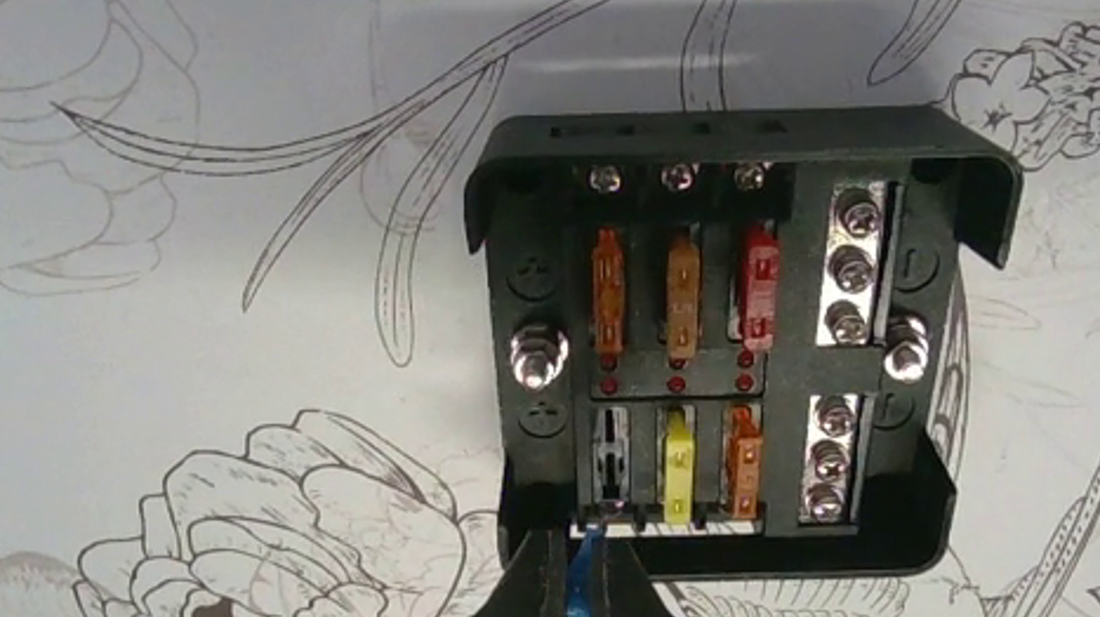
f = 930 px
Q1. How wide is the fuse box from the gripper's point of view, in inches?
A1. 3.3

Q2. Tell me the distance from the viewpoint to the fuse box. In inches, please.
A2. 6.5

